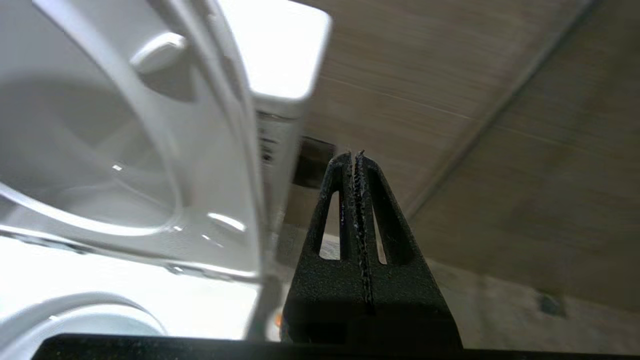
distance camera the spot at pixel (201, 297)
0.487 metres
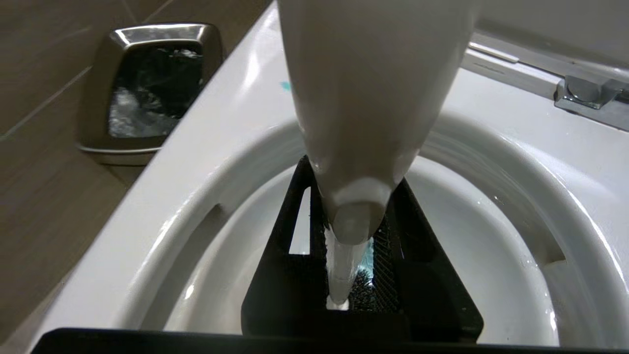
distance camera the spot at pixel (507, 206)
0.267 metres
